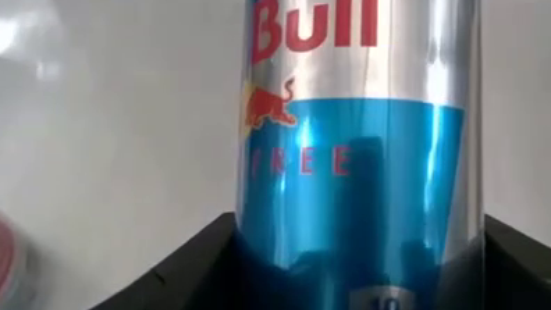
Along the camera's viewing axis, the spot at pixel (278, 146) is 84 millimeters out.
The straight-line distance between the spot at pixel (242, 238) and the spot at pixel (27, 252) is 142 millimeters.
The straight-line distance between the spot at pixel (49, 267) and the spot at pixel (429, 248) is 196 millimeters.
